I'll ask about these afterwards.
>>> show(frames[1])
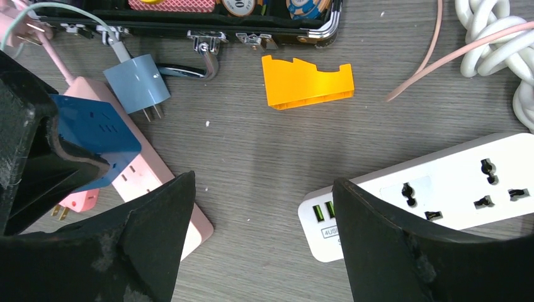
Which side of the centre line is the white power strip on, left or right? Right.
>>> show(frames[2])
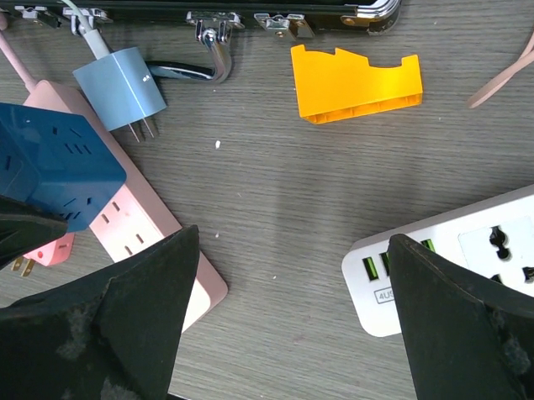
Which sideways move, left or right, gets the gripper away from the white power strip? Left.
